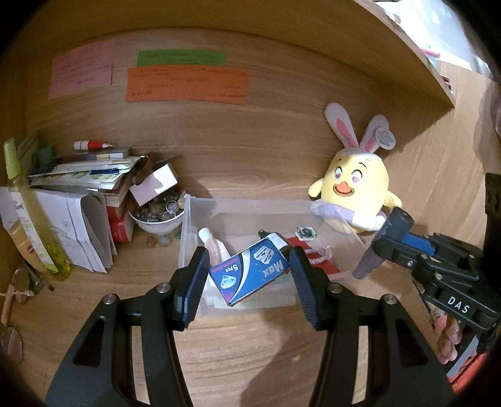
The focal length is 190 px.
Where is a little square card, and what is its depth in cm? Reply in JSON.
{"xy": [305, 233], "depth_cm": 34.9}
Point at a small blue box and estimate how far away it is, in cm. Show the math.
Location: (249, 275)
Opposite edges: (242, 250), (265, 286)
Size in pixels = √((265 - 242)² + (286 - 250)²) = 43 px
True size ≈ 2.7 cm
Depth = focal length × true size / size in pixels = 190 × 2.7 / 43 = 11.9 cm
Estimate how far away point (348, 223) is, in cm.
31.6
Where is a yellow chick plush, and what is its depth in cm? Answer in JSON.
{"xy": [357, 191], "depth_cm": 32.2}
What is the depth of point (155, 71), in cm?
22.5
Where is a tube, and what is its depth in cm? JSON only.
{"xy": [368, 259], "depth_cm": 15.0}
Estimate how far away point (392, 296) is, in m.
0.061
